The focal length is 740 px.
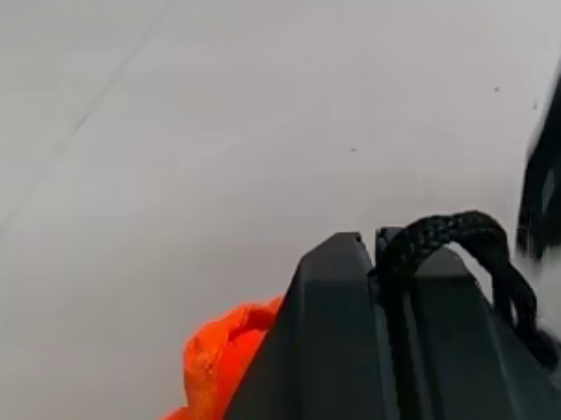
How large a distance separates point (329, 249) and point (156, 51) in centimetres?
36.6

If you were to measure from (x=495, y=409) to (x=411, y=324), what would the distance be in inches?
0.48

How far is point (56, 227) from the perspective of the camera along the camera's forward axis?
1.011 feet

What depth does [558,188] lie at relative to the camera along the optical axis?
12.9 centimetres

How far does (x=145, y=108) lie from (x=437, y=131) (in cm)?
15.0

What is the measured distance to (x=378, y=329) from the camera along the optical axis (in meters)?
0.072

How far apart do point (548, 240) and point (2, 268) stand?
0.742ft

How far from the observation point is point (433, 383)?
2.55 inches

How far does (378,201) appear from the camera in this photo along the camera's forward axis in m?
0.295

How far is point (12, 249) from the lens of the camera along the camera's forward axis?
30.0 cm

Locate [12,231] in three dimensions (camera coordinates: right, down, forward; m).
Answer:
(-0.113, 0.009, 0.310)

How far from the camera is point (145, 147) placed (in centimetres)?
35.0

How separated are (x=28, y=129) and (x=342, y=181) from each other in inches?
6.70

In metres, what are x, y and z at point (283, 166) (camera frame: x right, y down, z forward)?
(0.001, -0.019, 0.323)

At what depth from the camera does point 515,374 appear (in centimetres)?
6.7

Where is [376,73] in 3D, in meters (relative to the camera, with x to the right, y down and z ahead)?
(0.050, -0.071, 0.378)

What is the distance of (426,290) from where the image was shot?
0.250ft
